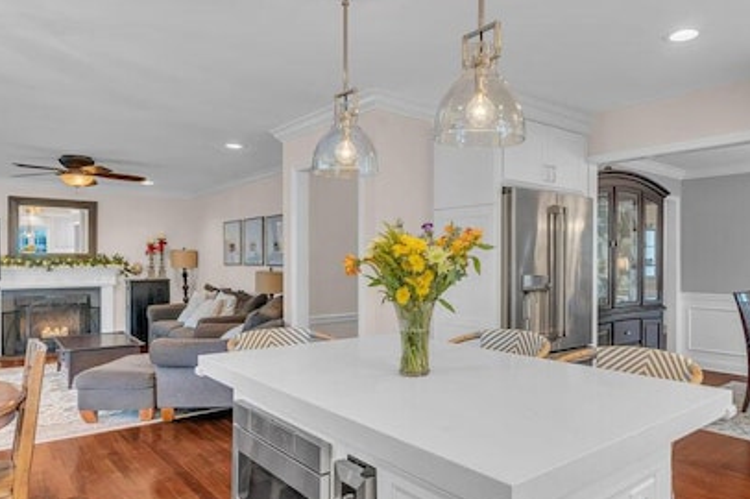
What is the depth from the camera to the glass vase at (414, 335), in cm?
190.5
